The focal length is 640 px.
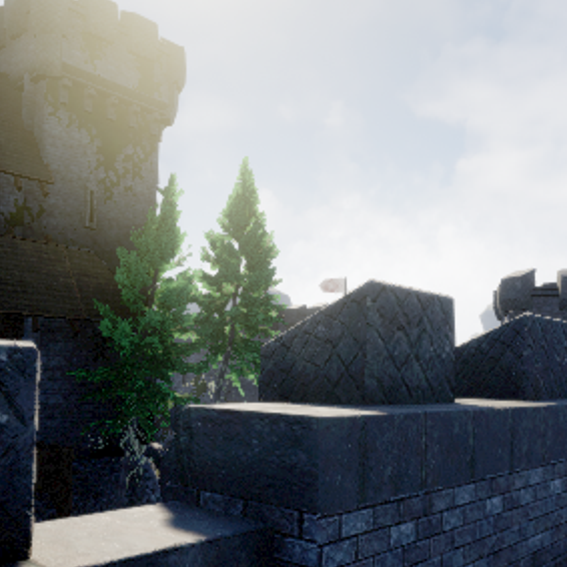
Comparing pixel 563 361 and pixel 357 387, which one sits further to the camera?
pixel 563 361

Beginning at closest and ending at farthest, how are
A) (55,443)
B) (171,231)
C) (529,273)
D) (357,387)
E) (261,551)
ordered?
(261,551), (357,387), (55,443), (171,231), (529,273)

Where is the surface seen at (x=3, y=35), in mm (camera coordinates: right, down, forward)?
(-13083, -11378, 31780)

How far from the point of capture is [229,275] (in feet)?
93.2

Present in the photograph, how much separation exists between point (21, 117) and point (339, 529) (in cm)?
3041

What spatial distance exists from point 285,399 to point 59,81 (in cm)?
2810

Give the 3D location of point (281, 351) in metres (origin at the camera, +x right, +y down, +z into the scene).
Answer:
(-0.01, 0.62, 5.55)

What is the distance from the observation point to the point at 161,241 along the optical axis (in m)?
25.0

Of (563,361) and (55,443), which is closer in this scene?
(563,361)

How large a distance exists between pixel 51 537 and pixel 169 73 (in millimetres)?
32818

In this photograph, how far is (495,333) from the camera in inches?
290

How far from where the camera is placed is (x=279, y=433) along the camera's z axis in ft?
12.0

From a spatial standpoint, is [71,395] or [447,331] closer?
[447,331]

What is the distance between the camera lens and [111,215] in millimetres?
31149

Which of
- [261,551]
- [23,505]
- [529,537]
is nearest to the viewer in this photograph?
[23,505]

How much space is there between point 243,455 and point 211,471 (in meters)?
0.32

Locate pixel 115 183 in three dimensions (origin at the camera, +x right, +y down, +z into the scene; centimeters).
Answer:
(-799, -457, 3149)

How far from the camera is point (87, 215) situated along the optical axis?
98.7ft

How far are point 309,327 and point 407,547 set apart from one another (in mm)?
2003

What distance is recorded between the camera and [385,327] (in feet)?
16.7

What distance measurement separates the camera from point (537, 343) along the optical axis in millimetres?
7297

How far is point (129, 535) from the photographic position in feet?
10.7

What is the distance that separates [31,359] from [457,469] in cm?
307
